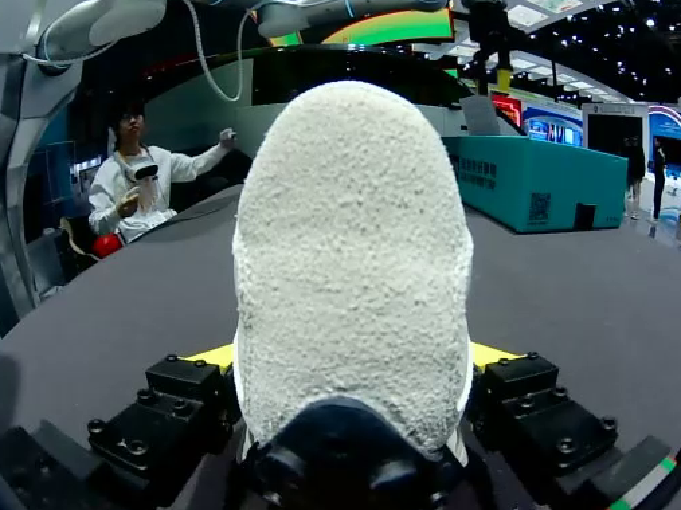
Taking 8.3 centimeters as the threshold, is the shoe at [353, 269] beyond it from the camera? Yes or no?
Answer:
no
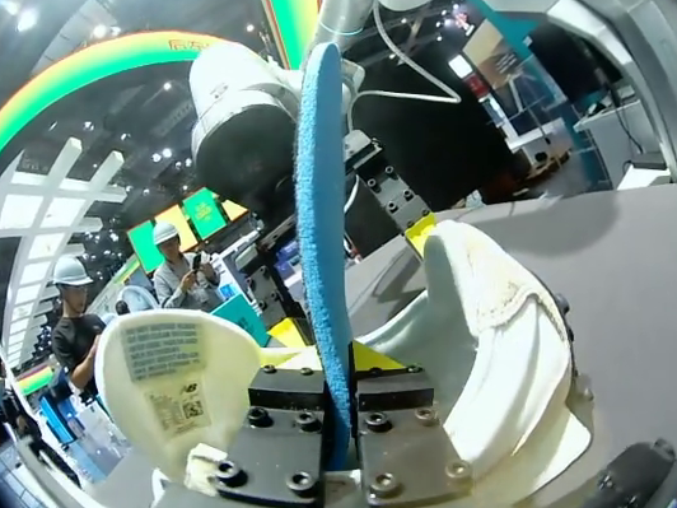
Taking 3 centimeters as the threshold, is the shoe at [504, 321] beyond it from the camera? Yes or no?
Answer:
yes
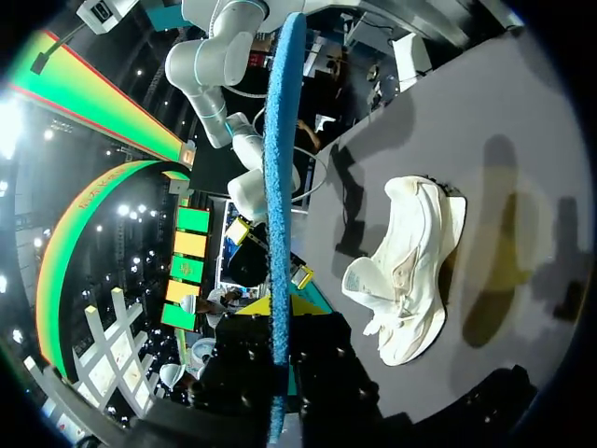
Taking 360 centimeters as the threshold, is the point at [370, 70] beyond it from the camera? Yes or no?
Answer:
no
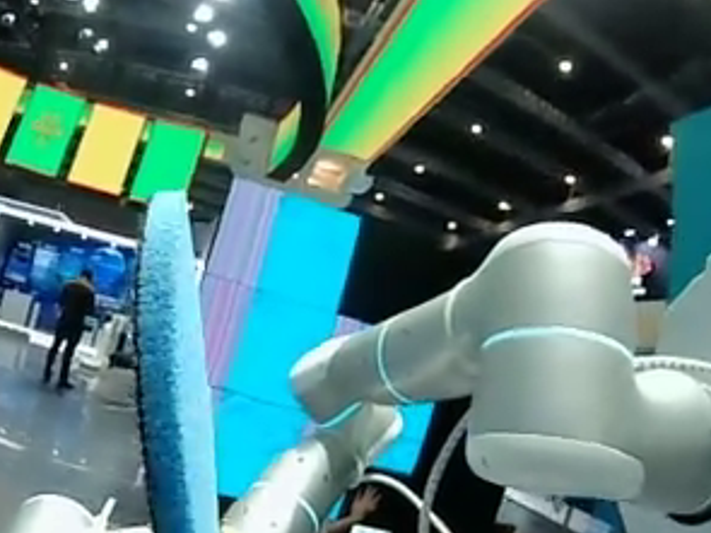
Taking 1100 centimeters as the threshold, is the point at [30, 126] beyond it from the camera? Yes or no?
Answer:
no
